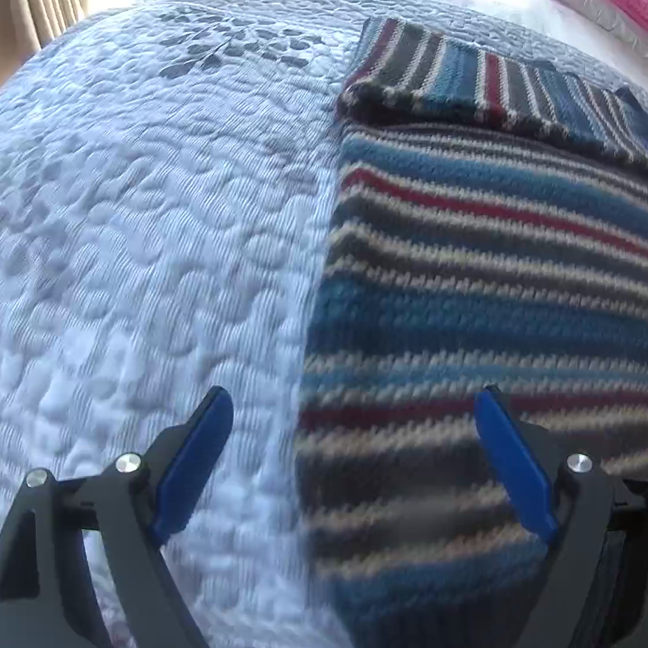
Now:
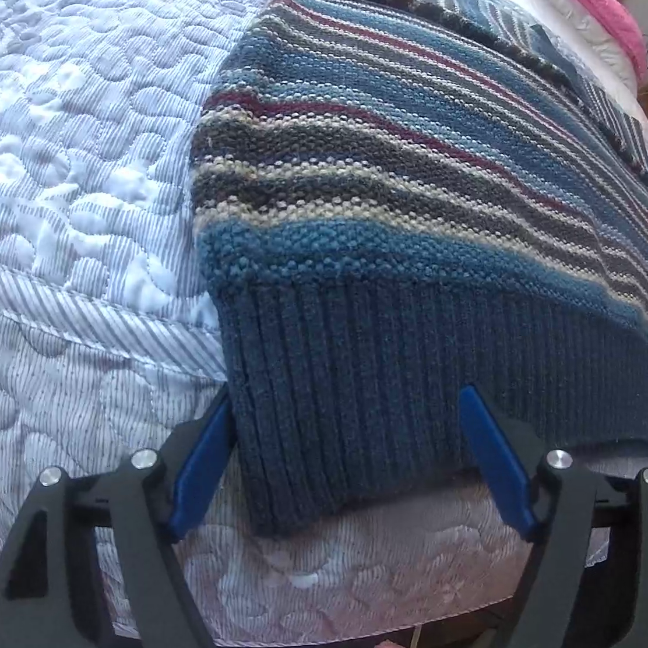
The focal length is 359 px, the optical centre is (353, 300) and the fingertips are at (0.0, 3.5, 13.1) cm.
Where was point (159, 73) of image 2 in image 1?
[231, 335]
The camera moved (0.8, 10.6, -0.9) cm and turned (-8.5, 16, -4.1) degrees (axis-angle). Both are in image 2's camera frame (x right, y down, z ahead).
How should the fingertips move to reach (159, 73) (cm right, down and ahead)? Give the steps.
Match in image 1: (231, 335)
Lens distortion: too large to triangulate
Estimated depth ≈ 13.6 cm
Right of the camera ≈ -10.0 cm
Down from the camera ≈ -11.7 cm
From the fingertips = (right, down, depth) - fingertips = (-10.0, -11.7, 13.6) - (0.0, 3.5, 13.1) = (-10.0, -15.2, 0.5) cm
Would the fingertips close on that exact spot? no
